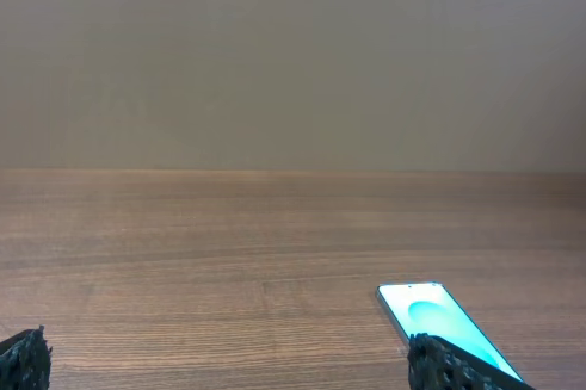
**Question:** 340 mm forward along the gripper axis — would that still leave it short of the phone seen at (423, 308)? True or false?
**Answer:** False

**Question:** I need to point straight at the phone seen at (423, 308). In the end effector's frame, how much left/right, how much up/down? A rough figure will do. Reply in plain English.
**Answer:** Aligning the claw with the phone seen at (423, 308) in the gripper frame takes 7 in to the right and 6 in down.

